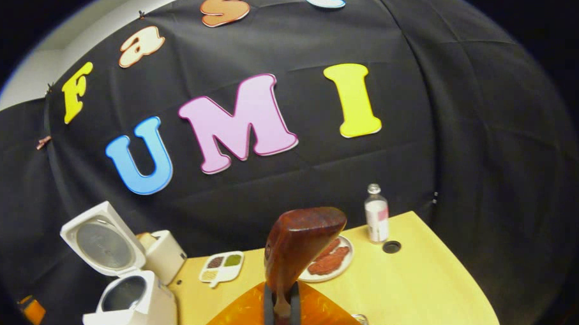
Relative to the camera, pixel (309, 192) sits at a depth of 735 mm.
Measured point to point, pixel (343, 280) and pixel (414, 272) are 185 mm apart.
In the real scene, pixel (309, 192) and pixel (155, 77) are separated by 801 mm, point to point.
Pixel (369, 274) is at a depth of 408 mm.
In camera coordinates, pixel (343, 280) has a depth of 417 mm.
